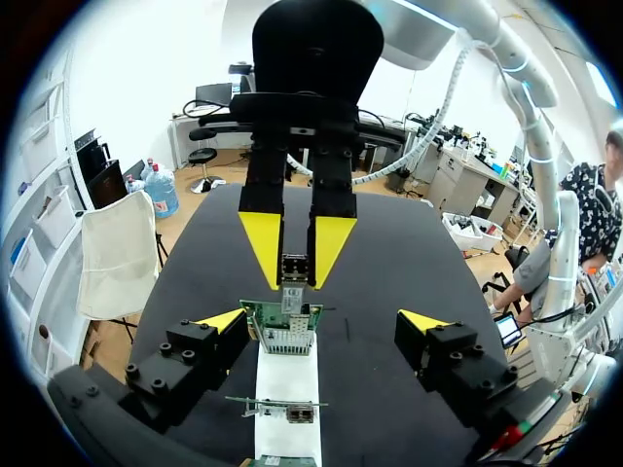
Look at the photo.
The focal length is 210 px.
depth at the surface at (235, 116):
5 in
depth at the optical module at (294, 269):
5 in
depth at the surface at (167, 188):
54 in
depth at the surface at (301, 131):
5 in
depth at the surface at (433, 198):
74 in
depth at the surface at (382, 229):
19 in
